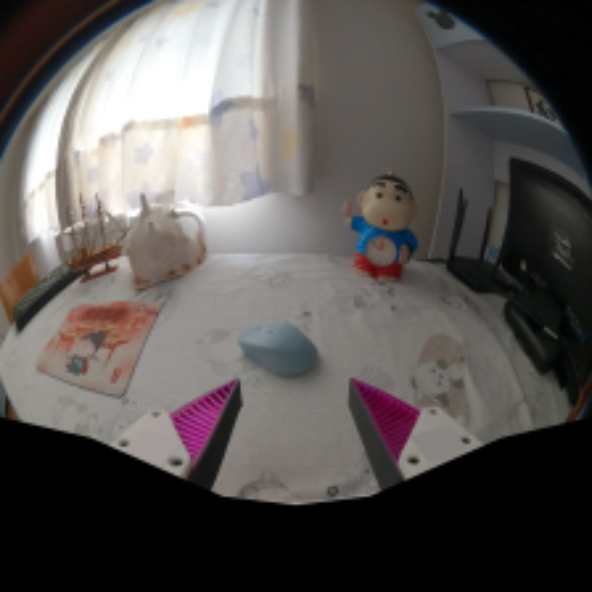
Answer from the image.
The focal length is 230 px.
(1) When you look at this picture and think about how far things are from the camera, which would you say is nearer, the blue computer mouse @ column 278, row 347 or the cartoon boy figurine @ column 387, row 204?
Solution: blue computer mouse
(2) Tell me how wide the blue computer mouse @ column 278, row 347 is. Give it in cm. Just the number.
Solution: 6.0
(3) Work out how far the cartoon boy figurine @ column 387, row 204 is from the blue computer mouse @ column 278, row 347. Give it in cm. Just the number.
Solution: 31.4
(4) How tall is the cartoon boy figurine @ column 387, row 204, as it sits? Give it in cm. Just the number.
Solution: 20.1
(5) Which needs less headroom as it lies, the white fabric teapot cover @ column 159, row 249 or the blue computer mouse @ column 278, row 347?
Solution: blue computer mouse
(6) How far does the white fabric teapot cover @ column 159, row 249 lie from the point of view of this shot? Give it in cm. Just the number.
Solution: 39.7
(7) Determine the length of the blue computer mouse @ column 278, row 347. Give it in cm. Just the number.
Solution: 8.5
